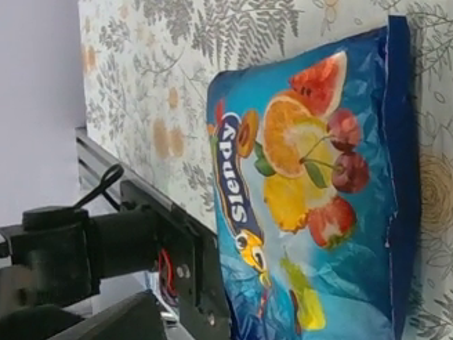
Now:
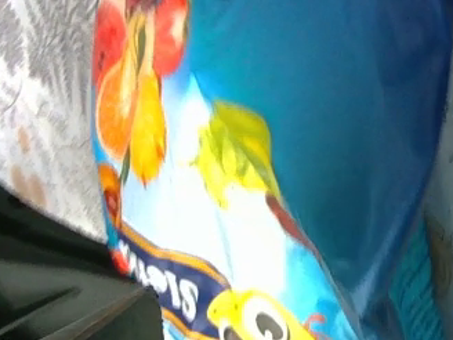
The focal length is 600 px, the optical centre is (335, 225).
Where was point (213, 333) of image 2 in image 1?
moved
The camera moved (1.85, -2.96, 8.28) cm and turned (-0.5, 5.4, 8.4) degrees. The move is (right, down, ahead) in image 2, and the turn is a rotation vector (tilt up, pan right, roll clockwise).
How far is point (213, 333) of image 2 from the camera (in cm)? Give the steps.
Match in image 1: it moved, so can't triangulate
Depth ≈ 20.9 cm
